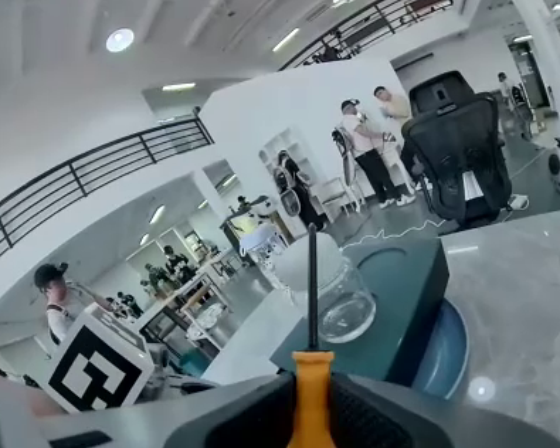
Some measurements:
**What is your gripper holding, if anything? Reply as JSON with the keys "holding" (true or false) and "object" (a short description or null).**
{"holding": true, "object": "screwdriver with an orange handle and a dark shaft"}

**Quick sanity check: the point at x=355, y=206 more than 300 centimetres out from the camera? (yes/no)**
Yes

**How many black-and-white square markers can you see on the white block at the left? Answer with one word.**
One

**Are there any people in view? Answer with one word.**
Yes

